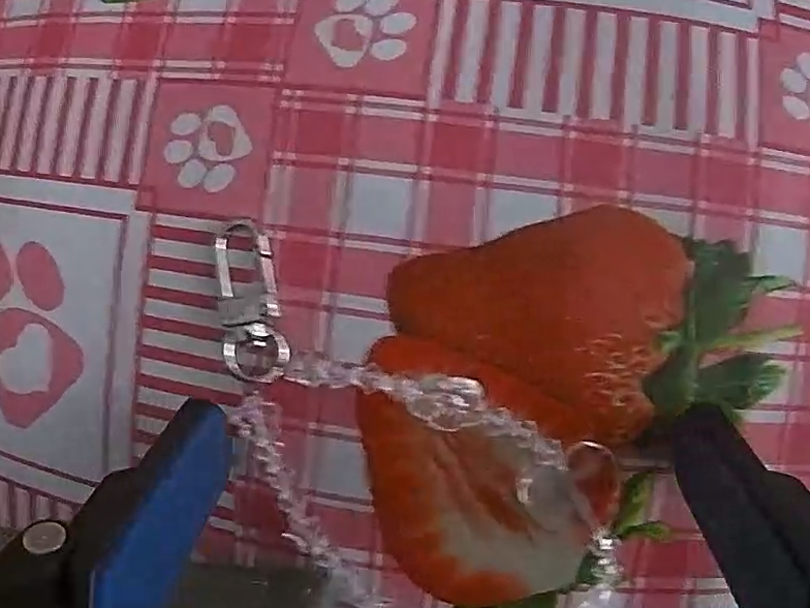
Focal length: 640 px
Length of the metal clasp at <255, 351> (longest side)?
Answer: 3.3 cm
